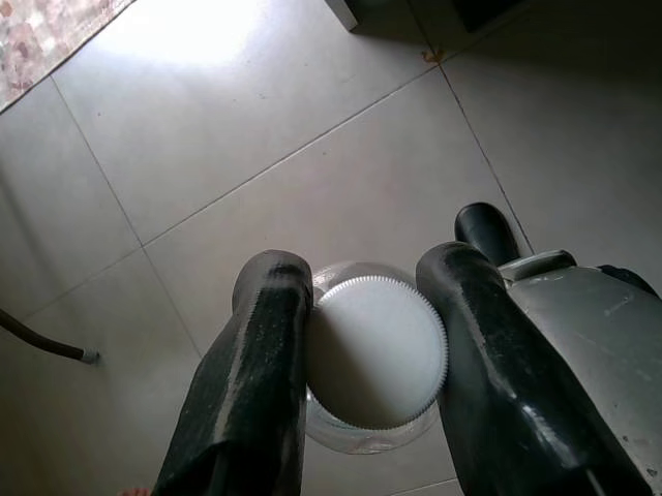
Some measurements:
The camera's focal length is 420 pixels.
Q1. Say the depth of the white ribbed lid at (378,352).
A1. 7.7 cm.

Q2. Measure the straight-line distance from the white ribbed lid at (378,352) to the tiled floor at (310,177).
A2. 59.2 cm.

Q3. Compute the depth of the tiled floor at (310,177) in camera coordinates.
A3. 65.2 cm.

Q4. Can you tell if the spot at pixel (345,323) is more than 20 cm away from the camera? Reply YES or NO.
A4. NO.

